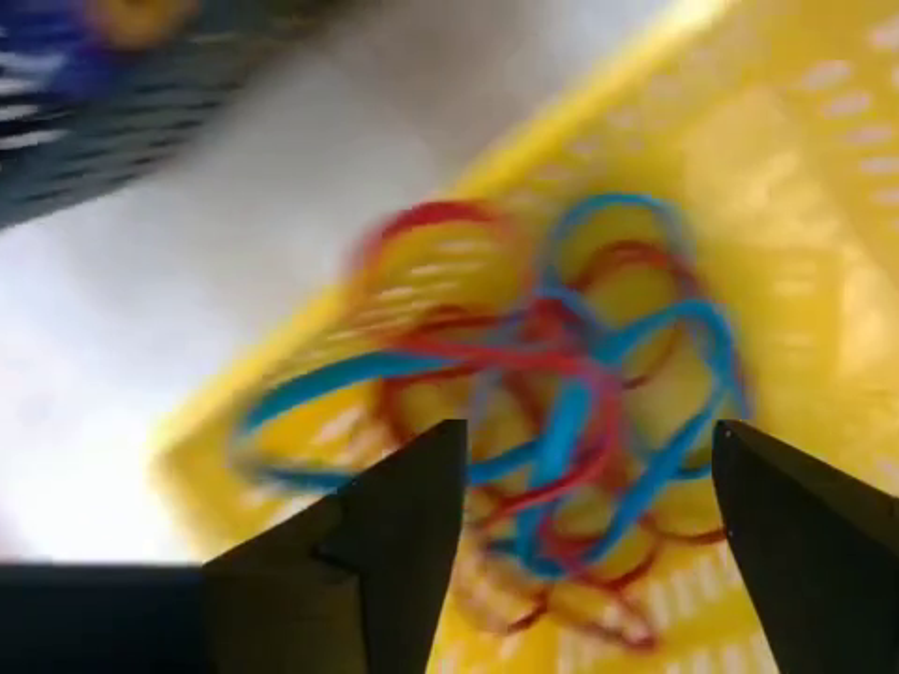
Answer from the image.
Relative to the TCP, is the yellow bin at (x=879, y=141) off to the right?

yes

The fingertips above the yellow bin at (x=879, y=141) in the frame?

No.

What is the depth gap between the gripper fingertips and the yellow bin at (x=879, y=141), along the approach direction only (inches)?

1.0in or so.

